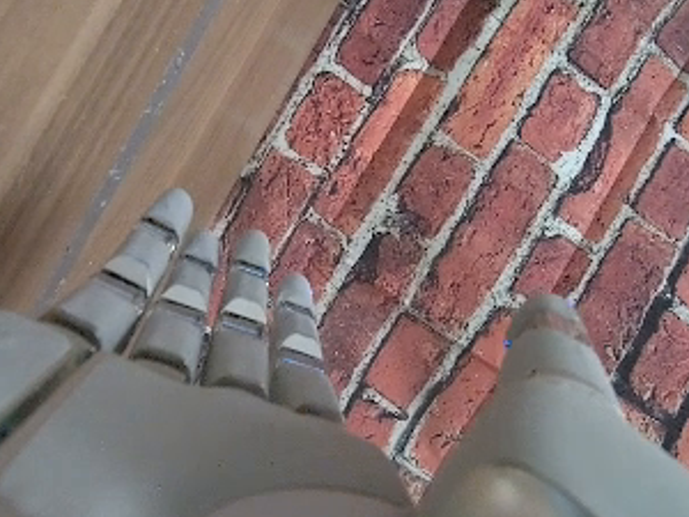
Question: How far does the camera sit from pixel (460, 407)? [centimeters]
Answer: 54.9 cm

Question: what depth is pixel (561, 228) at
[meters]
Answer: 0.550 m

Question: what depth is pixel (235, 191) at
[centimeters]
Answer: 52.9 cm

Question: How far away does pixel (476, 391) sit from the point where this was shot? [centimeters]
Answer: 54.4 cm

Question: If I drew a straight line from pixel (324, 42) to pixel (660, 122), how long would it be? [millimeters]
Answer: 355 mm

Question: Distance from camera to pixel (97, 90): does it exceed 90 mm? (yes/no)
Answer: yes

